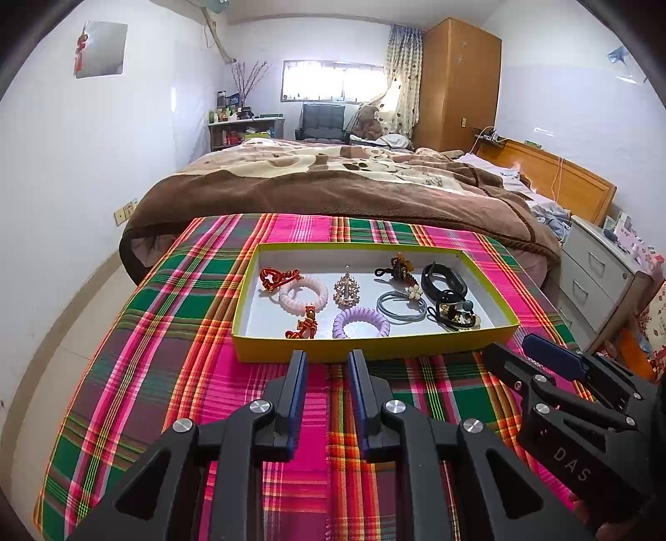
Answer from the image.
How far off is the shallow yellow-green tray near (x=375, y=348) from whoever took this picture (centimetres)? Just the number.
20.2

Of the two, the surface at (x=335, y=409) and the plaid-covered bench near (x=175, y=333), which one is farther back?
plaid-covered bench near (x=175, y=333)

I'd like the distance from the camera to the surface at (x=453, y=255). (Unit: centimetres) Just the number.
32.9

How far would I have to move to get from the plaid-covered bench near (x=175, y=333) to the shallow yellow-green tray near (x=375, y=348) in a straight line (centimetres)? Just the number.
19.0

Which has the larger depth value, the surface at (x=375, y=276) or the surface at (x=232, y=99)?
surface at (x=232, y=99)

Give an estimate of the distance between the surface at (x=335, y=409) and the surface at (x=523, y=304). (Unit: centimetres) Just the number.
30.7

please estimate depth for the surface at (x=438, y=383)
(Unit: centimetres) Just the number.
20.0

